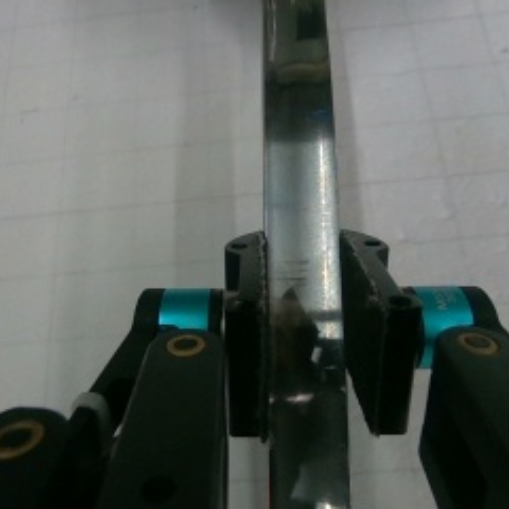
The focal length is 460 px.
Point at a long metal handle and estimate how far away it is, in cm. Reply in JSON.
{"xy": [308, 412], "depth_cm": 7.7}
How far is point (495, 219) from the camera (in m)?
0.132
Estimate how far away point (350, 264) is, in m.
0.086
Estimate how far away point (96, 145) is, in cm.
15.3
